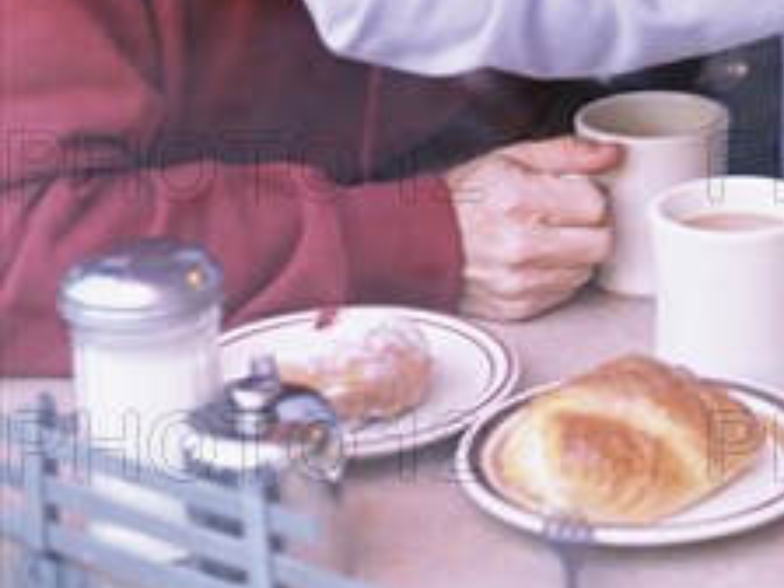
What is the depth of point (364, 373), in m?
2.721
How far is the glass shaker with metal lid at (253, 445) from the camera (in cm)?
262.6
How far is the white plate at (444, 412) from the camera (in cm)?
273.0
